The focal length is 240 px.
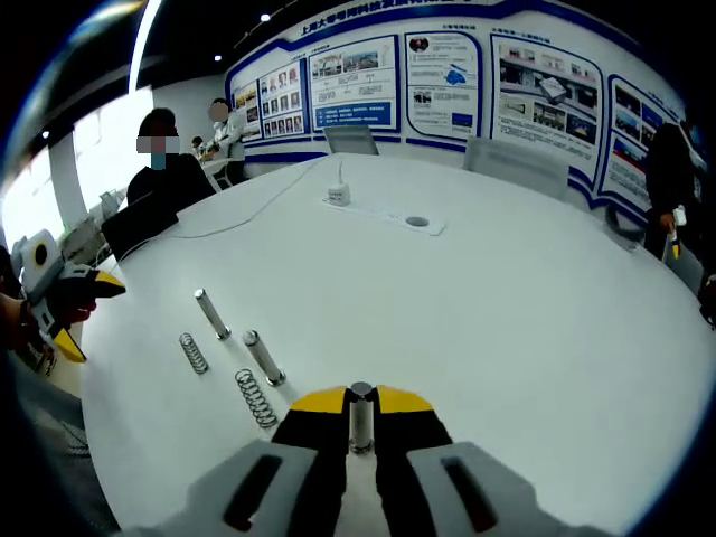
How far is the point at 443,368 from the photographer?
178 mm

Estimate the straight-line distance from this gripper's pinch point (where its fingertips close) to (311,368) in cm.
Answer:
7.5

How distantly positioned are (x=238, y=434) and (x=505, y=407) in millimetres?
207

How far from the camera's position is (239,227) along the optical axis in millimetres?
415

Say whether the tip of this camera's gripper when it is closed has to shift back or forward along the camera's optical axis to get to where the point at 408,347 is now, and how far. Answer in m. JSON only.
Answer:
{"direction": "forward", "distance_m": 0.072}

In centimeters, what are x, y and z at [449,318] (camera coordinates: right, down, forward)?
(8.6, 4.1, 22.1)

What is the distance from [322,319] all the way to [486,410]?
169mm

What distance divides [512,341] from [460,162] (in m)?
2.007

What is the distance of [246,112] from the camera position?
2979 mm

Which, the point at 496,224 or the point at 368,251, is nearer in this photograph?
the point at 368,251

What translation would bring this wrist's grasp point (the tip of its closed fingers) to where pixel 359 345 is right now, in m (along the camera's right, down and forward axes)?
(-0.006, -0.002, 0.076)

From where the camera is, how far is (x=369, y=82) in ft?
5.676

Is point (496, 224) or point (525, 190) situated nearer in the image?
point (496, 224)

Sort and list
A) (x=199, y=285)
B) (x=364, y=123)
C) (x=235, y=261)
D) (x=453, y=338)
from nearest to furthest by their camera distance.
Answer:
1. (x=453, y=338)
2. (x=199, y=285)
3. (x=235, y=261)
4. (x=364, y=123)

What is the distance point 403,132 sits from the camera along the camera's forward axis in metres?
1.897

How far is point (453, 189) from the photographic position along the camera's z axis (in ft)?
1.838

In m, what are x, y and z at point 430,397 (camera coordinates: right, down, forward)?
(0.052, 0.092, 0.158)

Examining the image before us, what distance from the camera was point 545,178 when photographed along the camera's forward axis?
61.8 centimetres

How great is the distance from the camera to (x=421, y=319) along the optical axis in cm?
22.3

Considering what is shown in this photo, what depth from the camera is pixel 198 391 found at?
0.509 feet

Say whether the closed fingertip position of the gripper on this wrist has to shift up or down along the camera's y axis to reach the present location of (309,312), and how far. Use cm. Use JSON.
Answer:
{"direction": "up", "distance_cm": 2.6}

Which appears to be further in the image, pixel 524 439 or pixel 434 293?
pixel 434 293

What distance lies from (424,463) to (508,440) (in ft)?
0.443

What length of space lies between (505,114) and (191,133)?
4.807m

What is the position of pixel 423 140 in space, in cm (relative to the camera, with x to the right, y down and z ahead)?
(55.3, -123.6, 183.1)

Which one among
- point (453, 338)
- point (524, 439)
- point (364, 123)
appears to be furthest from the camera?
point (364, 123)

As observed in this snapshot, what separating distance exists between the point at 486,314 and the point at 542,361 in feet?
0.264
